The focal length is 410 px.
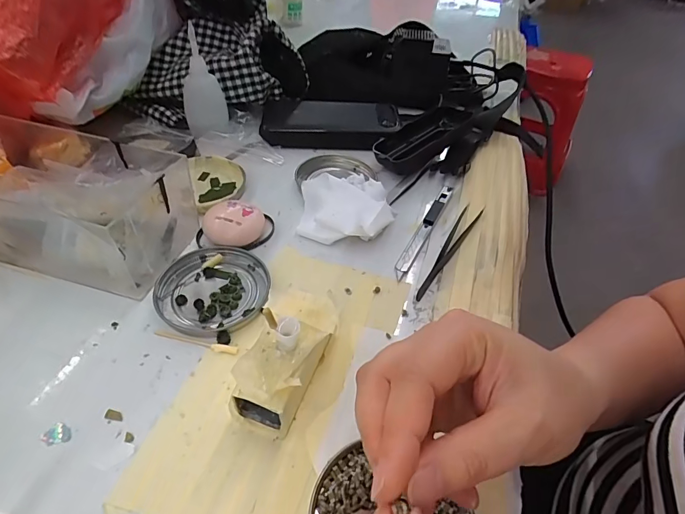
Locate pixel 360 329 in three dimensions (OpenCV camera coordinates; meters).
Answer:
(0.012, 0.051, 0.284)

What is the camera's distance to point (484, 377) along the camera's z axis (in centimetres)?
17.7

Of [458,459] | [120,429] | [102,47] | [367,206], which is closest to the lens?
[458,459]

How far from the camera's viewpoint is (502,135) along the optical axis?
1.618 ft

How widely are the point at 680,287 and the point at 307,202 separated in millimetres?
311

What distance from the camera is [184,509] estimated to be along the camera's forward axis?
0.203 m

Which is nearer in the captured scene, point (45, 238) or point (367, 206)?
point (45, 238)

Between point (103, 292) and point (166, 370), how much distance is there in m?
0.085

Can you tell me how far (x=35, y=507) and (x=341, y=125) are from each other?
388 mm

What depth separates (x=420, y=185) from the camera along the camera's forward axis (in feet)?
1.368

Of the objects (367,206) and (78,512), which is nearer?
(78,512)

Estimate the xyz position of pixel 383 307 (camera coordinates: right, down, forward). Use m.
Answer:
(0.030, 0.037, 0.300)

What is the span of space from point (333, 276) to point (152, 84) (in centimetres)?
32.1

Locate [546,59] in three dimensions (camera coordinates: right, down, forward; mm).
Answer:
(816, -791, 1628)

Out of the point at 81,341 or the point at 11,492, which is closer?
the point at 11,492

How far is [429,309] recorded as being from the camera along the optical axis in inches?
11.93

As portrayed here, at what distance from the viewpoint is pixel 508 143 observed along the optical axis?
0.486 m

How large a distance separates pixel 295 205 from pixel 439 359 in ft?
0.795

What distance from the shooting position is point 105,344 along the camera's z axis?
26.7 centimetres

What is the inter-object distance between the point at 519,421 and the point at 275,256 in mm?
224

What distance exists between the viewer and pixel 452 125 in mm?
452

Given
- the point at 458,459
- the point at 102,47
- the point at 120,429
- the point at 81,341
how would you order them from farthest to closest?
the point at 102,47, the point at 81,341, the point at 120,429, the point at 458,459

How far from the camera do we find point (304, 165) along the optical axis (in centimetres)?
42.4
